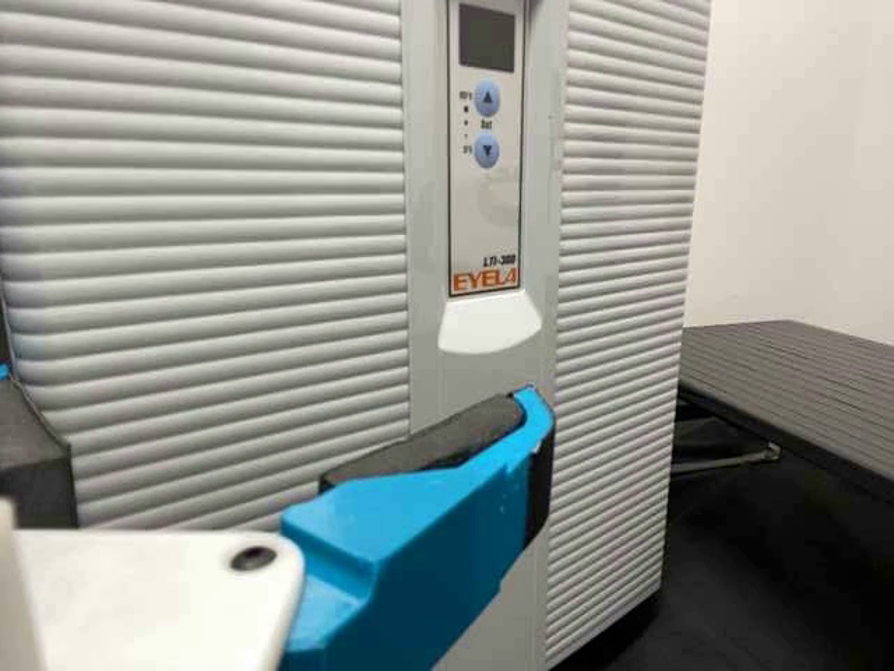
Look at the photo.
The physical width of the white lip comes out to 23 mm.
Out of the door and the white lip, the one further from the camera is the white lip.
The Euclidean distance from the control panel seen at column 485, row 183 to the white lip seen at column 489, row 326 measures 55 mm.
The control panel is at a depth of 238 mm.
